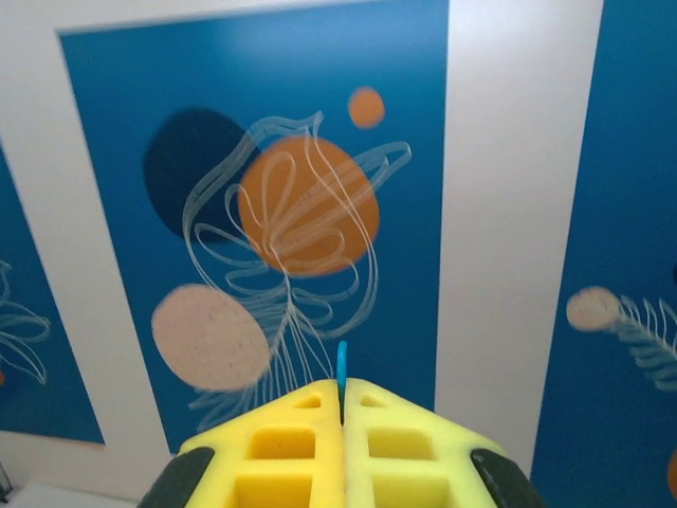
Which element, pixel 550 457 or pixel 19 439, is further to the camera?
pixel 19 439

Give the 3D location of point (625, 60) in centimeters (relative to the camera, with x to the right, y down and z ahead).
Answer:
(24.6, -16.4, 35.0)

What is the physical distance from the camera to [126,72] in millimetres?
449

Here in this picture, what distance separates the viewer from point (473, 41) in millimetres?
369

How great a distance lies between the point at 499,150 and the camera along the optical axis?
1.305 ft

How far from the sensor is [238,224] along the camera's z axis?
19.25 inches

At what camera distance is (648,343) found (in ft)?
1.427

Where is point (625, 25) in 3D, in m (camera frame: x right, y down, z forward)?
(0.240, -0.189, 0.342)

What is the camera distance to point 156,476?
2.300ft

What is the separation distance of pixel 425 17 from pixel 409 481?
0.402m

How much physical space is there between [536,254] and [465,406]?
21.4 cm

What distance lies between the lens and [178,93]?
44.6 cm

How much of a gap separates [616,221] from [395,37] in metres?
0.275

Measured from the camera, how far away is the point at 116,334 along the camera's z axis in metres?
0.598

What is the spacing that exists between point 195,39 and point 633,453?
0.677 metres

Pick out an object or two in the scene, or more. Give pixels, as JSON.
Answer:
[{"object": "thin blue cable", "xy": [341, 365]}]

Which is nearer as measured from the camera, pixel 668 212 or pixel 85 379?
pixel 668 212

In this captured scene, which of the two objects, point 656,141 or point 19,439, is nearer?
point 656,141
